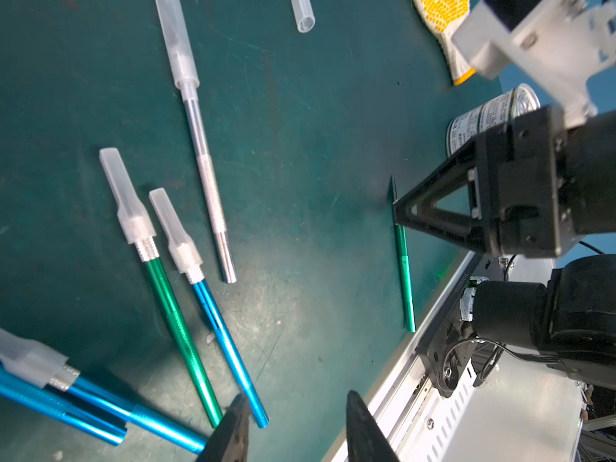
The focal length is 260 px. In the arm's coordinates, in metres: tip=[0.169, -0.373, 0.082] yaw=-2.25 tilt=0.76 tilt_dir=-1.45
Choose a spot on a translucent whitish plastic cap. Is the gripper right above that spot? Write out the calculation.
Translucent whitish plastic cap: at (127, 201)
Spot straight below the gripper: (237, 344)
Offset right in the image ≈ -0.054 m
Offset up in the image ≈ 0.072 m
Image right, in the arm's axes = (cos(yaw), sin(yaw)) = (cos(-2.25), sin(-2.25)) = (-0.628, -0.778)
Image up, in the arm's axes = (-sin(yaw), cos(yaw)) = (0.778, -0.628)
Move = offset right * image right + offset up * image up = -0.054 * (-0.628, -0.778) + 0.072 * (0.778, -0.628) = (0.090, -0.003) m
Goal = tip + move = (0.169, -0.373) + (0.090, -0.003) = (0.259, -0.376) m
Distance to move = sqrt(0.090^2 + (-0.003)^2) = 0.090 m
Lined up (within 0.02 m)? 0.090 >= 0.02, so no
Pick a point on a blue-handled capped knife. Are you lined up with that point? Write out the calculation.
Blue-handled capped knife: at (223, 343)
Spot straight below the gripper: (237, 344)
Offset right in the image ≈ -0.008 m
Offset up in the image ≈ 0.002 m
Image right, in the arm's axes = (cos(yaw), sin(yaw)) = (cos(-2.25), sin(-2.25)) = (-0.628, -0.778)
Image up, in the arm's axes = (-sin(yaw), cos(yaw)) = (0.778, -0.628)
Move = offset right * image right + offset up * image up = -0.008 * (-0.628, -0.778) + 0.002 * (0.778, -0.628) = (0.007, 0.005) m
Goal = tip + move = (0.169, -0.373) + (0.007, 0.005) = (0.176, -0.368) m
Distance to move = sqrt(0.007^2 + 0.005^2) = 0.009 m
Lined up (within 0.02 m)? 0.009 < 0.02, so yes
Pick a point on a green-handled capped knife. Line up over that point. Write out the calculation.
Green-handled capped knife: at (171, 316)
Spot straight below the gripper: (237, 344)
Offset right in the image ≈ -0.034 m
Offset up in the image ≈ 0.019 m
Image right, in the arm's axes = (cos(yaw), sin(yaw)) = (cos(-2.25), sin(-2.25)) = (-0.628, -0.778)
Image up, in the arm's axes = (-sin(yaw), cos(yaw)) = (0.778, -0.628)
Move = offset right * image right + offset up * image up = -0.034 * (-0.628, -0.778) + 0.019 * (0.778, -0.628) = (0.036, 0.015) m
Goal = tip + move = (0.169, -0.373) + (0.036, 0.015) = (0.205, -0.358) m
Distance to move = sqrt(0.036^2 + 0.015^2) = 0.039 m
Lined up to begin with (within 0.02 m)? 0.039 >= 0.02, so no
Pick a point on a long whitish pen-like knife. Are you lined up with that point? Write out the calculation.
Long whitish pen-like knife: at (198, 139)
Spot straight below the gripper: (237, 344)
Offset right in the image ≈ -0.023 m
Offset up in the image ≈ 0.106 m
Image right, in the arm's axes = (cos(yaw), sin(yaw)) = (cos(-2.25), sin(-2.25)) = (-0.628, -0.778)
Image up, in the arm's axes = (-sin(yaw), cos(yaw)) = (0.778, -0.628)
Move = offset right * image right + offset up * image up = -0.023 * (-0.628, -0.778) + 0.106 * (0.778, -0.628) = (0.097, -0.049) m
Goal = tip + move = (0.169, -0.373) + (0.097, -0.049) = (0.266, -0.422) m
Distance to move = sqrt(0.097^2 + (-0.049)^2) = 0.109 m
Lined up (within 0.02 m)? 0.109 >= 0.02, so no
